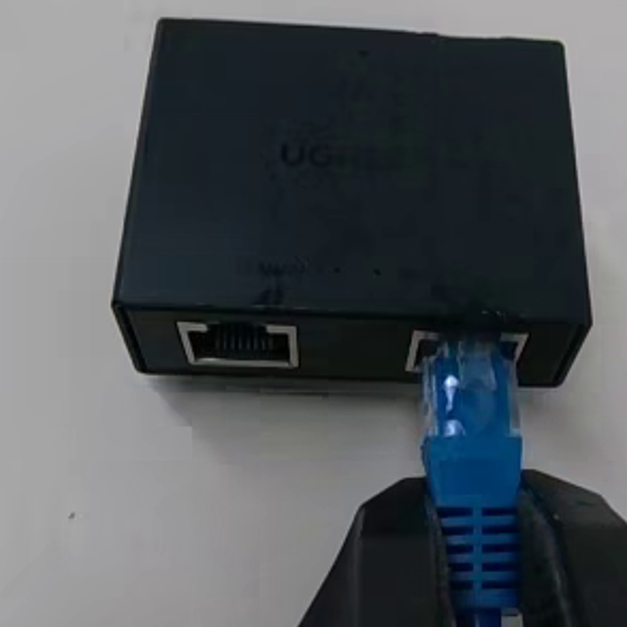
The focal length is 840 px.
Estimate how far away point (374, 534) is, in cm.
7.8
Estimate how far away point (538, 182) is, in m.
0.105
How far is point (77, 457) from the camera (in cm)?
10.7
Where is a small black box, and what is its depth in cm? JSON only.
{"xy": [350, 193], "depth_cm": 10.2}
